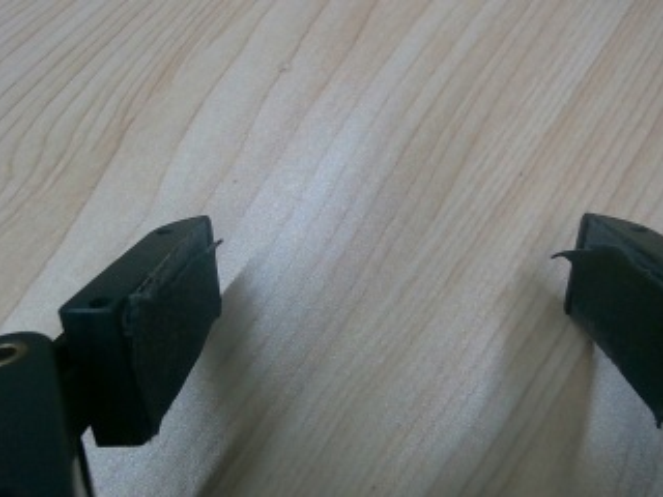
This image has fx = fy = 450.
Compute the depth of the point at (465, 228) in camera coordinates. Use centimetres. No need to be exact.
around 11 centimetres
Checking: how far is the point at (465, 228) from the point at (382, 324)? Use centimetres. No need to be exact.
around 3 centimetres
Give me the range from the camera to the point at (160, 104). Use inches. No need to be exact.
around 5 inches
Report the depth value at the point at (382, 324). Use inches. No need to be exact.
around 4 inches
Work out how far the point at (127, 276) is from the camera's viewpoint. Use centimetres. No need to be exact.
around 7 centimetres
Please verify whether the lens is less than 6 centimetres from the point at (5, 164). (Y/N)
N
